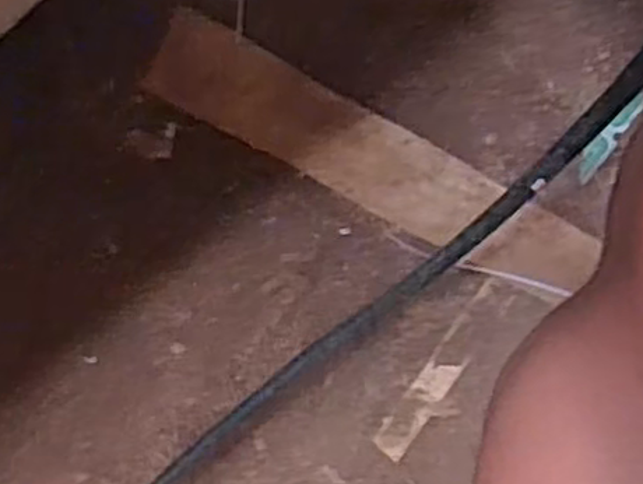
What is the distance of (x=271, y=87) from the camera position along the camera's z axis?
1.513 ft

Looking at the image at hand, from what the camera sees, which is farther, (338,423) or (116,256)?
(338,423)

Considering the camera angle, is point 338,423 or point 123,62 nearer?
point 123,62

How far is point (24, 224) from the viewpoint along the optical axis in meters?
0.455

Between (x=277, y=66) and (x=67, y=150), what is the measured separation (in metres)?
0.114

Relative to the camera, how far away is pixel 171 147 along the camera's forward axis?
0.461m

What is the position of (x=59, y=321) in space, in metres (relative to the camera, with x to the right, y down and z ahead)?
(-0.138, 0.042, 0.468)

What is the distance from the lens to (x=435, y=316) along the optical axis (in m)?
0.514

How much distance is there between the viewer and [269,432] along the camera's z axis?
0.504 m

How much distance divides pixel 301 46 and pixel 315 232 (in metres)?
0.096

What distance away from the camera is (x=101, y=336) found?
0.473 meters

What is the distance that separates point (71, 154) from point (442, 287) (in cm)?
21.1

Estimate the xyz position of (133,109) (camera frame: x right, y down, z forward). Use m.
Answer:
(-0.094, -0.067, 0.452)

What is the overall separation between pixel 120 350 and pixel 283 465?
111 mm

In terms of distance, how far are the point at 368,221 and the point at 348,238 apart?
1.3 cm

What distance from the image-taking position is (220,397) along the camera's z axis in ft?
1.605

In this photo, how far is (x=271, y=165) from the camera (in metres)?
0.472

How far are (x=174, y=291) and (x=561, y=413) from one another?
0.286 meters

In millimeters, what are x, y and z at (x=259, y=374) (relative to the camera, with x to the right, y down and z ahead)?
(-34, 71, 492)

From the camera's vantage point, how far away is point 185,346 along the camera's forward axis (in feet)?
1.583
